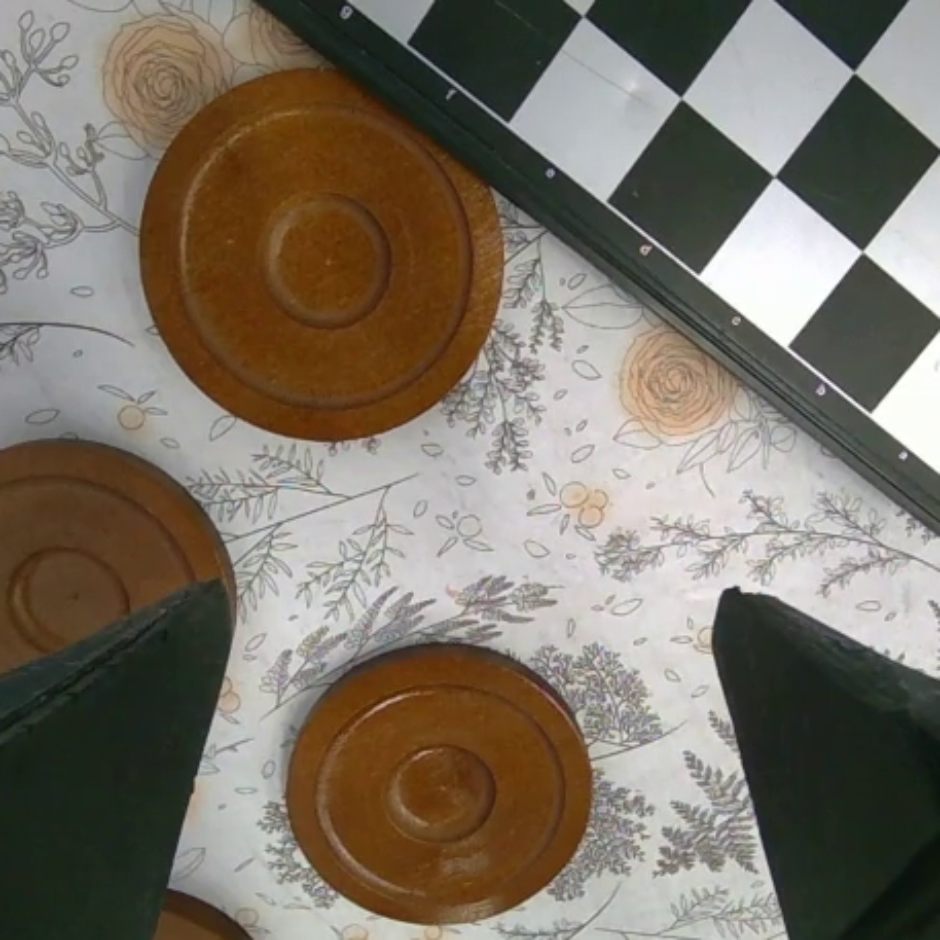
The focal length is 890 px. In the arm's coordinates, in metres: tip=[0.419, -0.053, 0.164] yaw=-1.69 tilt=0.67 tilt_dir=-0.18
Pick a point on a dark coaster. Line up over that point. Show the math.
Dark coaster: pixel (58, 533)
Going straight down, the gripper lands at: (454, 467)
Gap right in the picture ~ -0.130 m
Gap up in the picture ~ -0.020 m
Picture right, in the arm's axes = (cos(yaw), sin(yaw)) = (cos(-1.69), sin(-1.69)) = (-0.119, -0.993)
Picture up, in the arm's axes = (-sin(yaw), cos(yaw)) = (0.993, -0.119)
Move = gap right * picture right + gap up * picture up = -0.130 * (-0.119, -0.993) + (-0.020) * (0.993, -0.119) = (-0.004, 0.131) m
Target = tip + move = (0.419, -0.053) + (-0.004, 0.131) = (0.415, 0.078) m
Distance to move = sqrt((-0.004)**2 + 0.131**2) = 0.131 m
Lined up before moving (within 0.02 m)? 0.131 >= 0.02, so no
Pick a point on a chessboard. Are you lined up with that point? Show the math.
Chessboard: pixel (906, 190)
Going straight down, the gripper lands at: (454, 467)
Gap right in the picture ~ 0.134 m
Gap up in the picture ~ 0.087 m
Picture right, in the arm's axes = (cos(yaw), sin(yaw)) = (cos(-1.69), sin(-1.69)) = (-0.119, -0.993)
Picture up, in the arm's axes = (-sin(yaw), cos(yaw)) = (0.993, -0.119)
Move = gap right * picture right + gap up * picture up = 0.134 * (-0.119, -0.993) + 0.087 * (0.993, -0.119) = (0.070, -0.143) m
Target = tip + move = (0.419, -0.053) + (0.070, -0.143) = (0.489, -0.196) m
Distance to move = sqrt(0.070**2 + (-0.143)**2) = 0.159 m
Lined up (within 0.02 m)? 0.159 >= 0.02, so no
